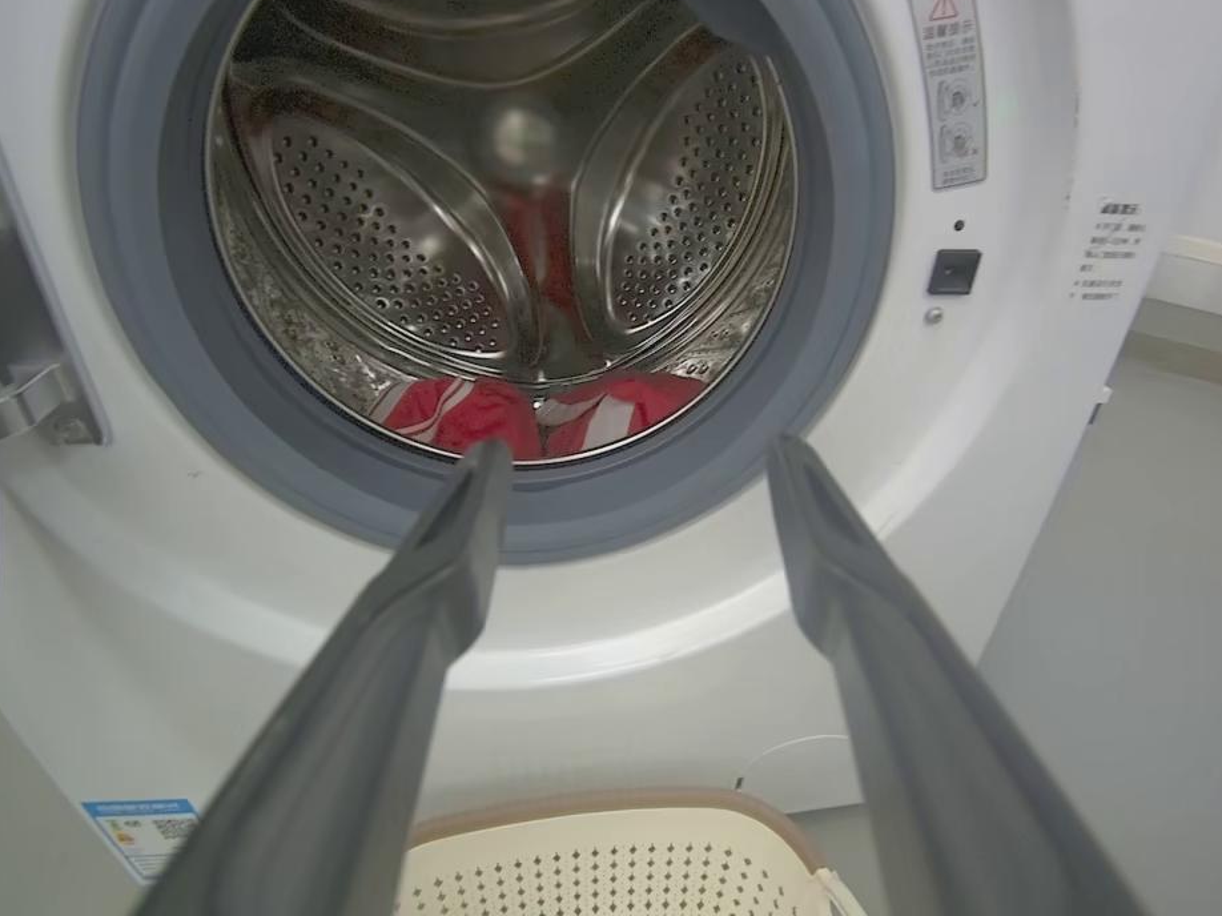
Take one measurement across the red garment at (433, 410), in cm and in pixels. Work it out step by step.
Actual size ≈ 13.4 cm
Endpoints: (377, 404), (535, 422)
Apparent size = sqrt((535 - 377)^2 + (422 - 404)^2) = 159 px
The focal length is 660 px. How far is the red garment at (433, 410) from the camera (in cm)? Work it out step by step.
Depth = focal length * actual size / apparent size = 660 * 13.4 / 159 = 55.6 cm
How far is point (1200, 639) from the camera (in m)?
0.742
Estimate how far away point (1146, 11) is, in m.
0.251
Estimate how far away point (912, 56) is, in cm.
26.8
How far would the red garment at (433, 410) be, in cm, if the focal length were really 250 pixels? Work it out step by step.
Depth = focal length * actual size / apparent size = 250 * 13.4 / 159 = 21.1 cm
